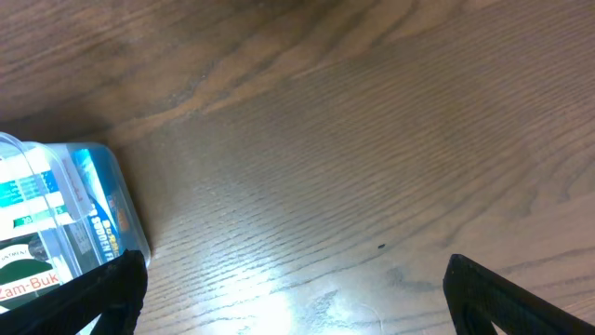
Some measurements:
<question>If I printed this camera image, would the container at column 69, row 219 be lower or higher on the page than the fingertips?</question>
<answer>Higher.</answer>
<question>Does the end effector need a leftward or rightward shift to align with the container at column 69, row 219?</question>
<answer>Left.</answer>
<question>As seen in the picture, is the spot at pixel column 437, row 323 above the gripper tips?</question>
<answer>No.</answer>
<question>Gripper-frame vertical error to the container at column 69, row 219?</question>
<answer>4.1 cm down.</answer>
